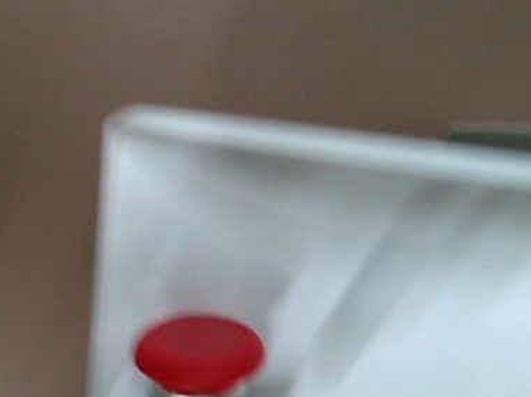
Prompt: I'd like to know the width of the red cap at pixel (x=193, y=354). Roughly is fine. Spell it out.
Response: five centimetres

